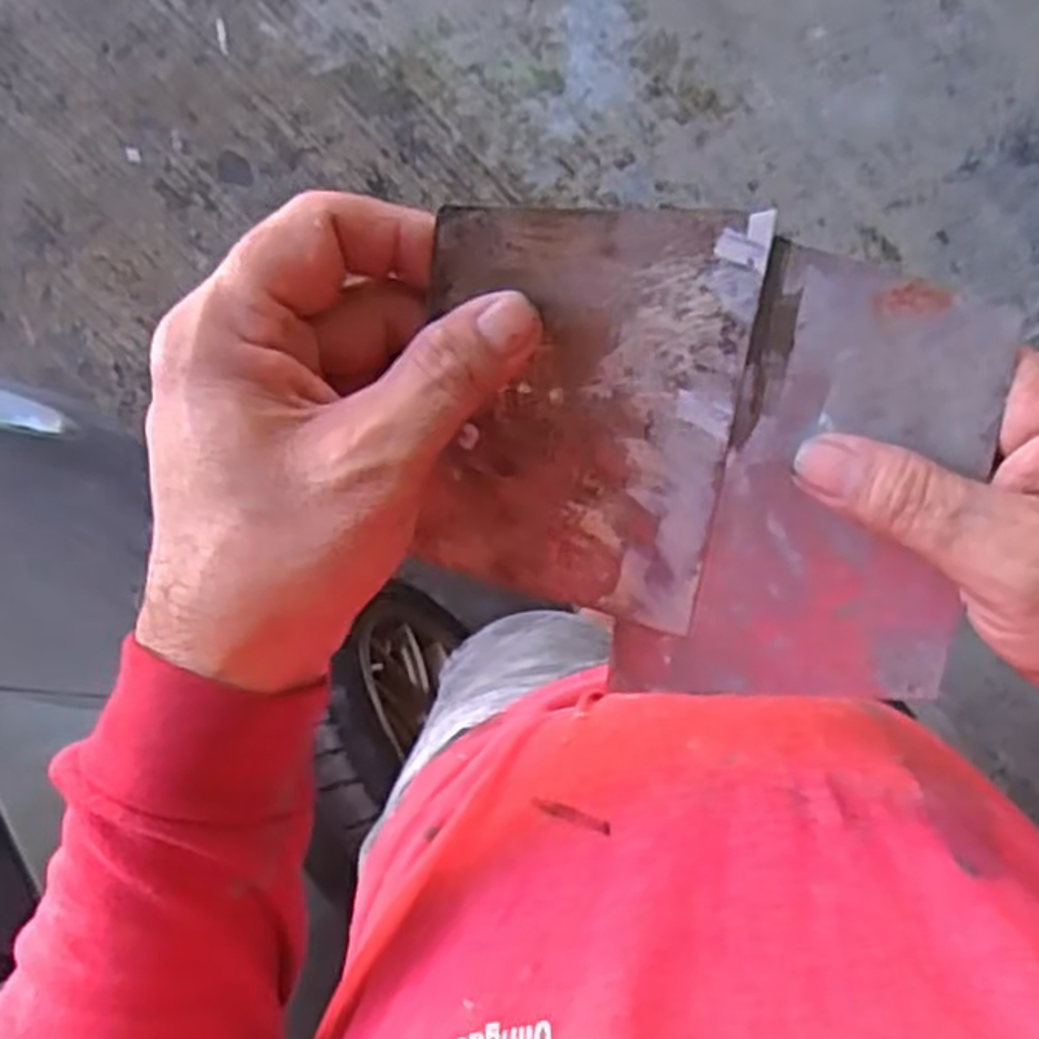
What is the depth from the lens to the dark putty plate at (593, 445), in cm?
30.0
